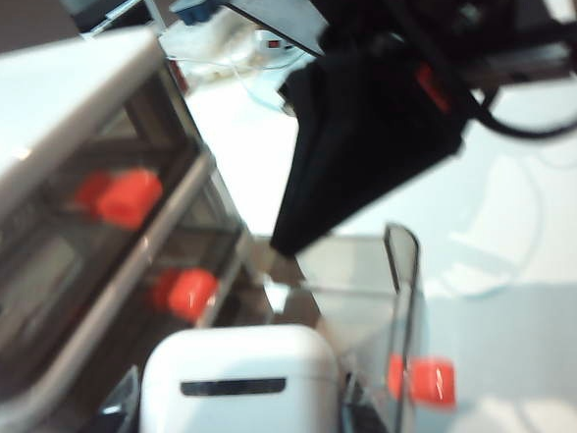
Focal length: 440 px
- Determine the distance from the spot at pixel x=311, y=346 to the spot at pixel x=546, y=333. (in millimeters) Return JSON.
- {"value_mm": 267}
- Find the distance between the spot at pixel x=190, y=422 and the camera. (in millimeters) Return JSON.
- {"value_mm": 89}
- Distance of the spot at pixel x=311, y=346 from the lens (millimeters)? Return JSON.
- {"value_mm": 94}
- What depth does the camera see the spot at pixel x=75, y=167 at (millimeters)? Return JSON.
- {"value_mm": 149}
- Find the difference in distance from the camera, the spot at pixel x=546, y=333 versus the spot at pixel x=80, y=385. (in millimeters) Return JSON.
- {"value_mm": 146}
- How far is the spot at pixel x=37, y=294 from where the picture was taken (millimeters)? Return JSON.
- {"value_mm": 140}
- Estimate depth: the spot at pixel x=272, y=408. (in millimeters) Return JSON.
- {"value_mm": 90}
